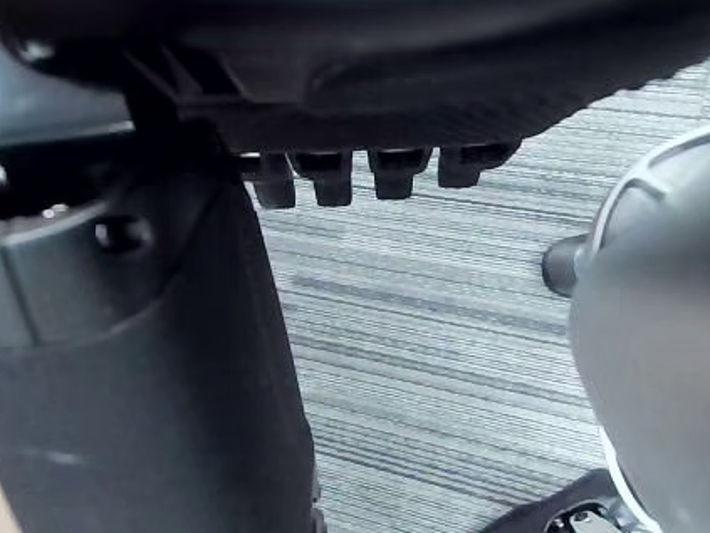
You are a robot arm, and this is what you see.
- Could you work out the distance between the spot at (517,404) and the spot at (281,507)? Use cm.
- Roughly 51.0cm.
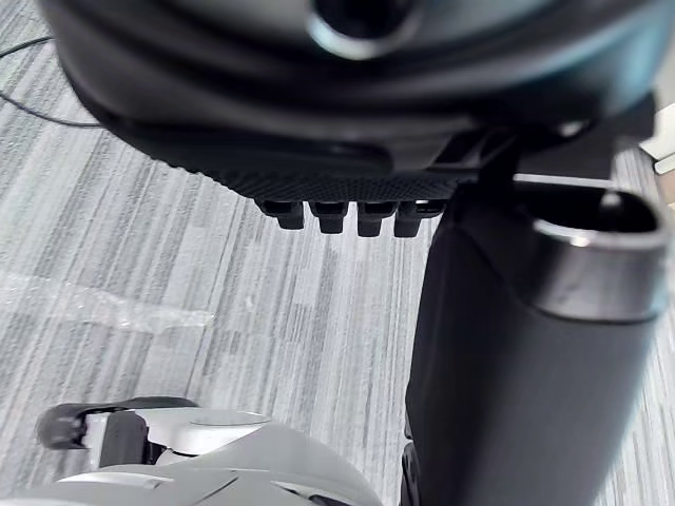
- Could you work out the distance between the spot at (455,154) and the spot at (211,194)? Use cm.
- Roughly 66.8cm.
